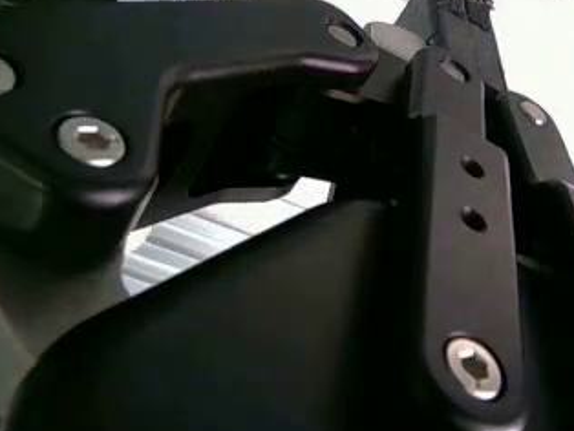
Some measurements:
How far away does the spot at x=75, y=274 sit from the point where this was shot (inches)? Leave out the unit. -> 3.1
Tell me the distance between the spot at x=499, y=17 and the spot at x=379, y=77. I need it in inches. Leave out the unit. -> 10.6
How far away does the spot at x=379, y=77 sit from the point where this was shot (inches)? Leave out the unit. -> 4.9
